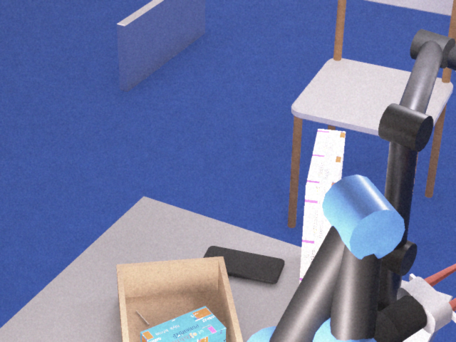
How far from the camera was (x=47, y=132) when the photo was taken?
3.908m

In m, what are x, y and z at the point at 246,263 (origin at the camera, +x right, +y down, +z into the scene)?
(0.036, 0.183, 1.969)

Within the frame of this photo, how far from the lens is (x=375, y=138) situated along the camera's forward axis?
153.94 inches

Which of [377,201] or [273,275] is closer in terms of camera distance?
[377,201]

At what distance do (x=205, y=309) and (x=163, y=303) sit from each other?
0.162m

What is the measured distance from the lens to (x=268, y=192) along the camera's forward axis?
358.4cm

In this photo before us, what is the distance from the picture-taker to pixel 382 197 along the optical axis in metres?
1.424

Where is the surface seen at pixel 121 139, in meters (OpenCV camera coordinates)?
(-0.413, -0.123, 3.876)

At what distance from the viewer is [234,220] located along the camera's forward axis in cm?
343.3

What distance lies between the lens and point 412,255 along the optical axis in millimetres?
1774

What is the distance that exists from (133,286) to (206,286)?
138mm

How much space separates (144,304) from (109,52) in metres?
2.783

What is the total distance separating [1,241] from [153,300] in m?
1.554

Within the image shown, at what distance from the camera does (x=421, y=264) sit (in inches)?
127.67

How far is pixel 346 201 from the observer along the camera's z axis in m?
1.418

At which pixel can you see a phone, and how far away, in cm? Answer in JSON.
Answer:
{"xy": [249, 264], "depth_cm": 196.7}

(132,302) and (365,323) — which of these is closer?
(365,323)

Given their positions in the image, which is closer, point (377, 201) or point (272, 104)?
point (377, 201)
